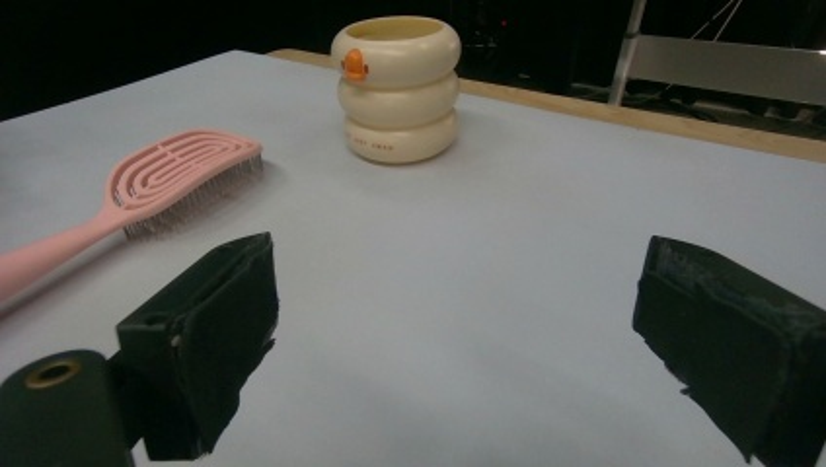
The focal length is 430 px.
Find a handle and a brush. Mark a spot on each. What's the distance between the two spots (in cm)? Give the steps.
Handle: at (32, 259), depth ≈ 24.2 cm
Brush: at (168, 179), depth ≈ 29.3 cm
Offset across the image ≈ 7.2 cm
Depth offset = 29.3 - 24.2 = 5.1 cm
Distance = √(offset across the image² + depth offset²) = √(7.2² + 5.1²) = 8.8 cm
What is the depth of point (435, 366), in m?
0.204
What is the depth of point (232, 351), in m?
0.074
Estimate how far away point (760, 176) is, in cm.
31.9
